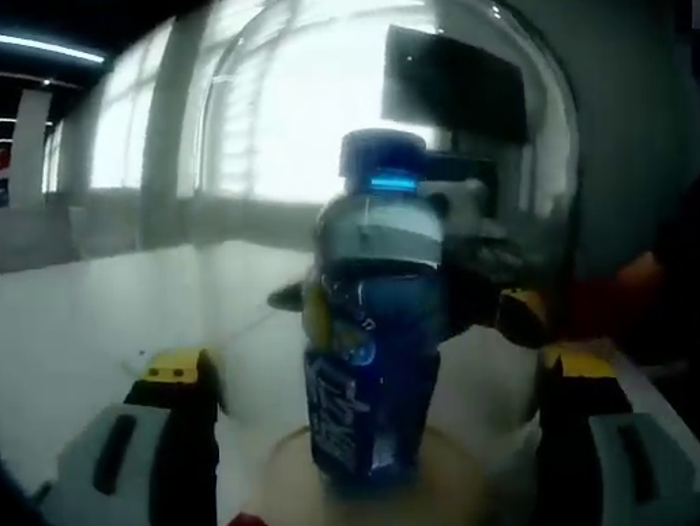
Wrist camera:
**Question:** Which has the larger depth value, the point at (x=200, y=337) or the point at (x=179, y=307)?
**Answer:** the point at (x=179, y=307)

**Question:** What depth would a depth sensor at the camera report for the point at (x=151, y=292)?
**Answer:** roughly 49.8 cm

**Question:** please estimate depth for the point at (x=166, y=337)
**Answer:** roughly 34.7 cm

